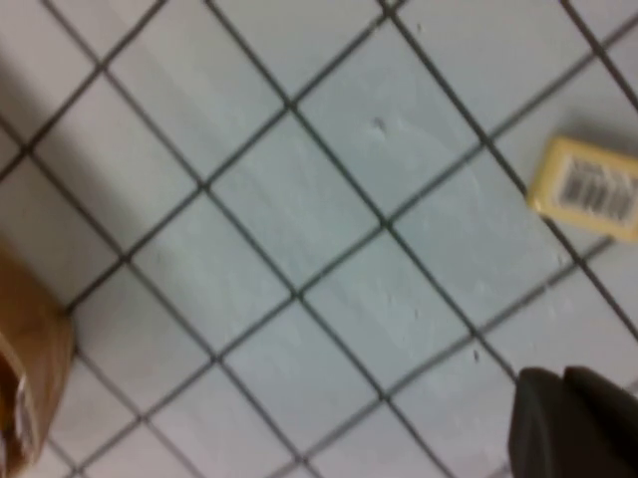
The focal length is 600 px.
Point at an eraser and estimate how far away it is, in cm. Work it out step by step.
Location: (587, 190)
Edges: (579, 226), (603, 148)
Span in pixels = sqrt((603 - 579)^2 + (226 - 148)^2) = 82 px
Actual span ≈ 2.7 cm
Depth = focal length * actual span / span in pixels = 600 * 2.7 / 82 = 19.8 cm
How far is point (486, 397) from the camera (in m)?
0.23
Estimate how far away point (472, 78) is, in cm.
19.6
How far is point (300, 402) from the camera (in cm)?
23.7
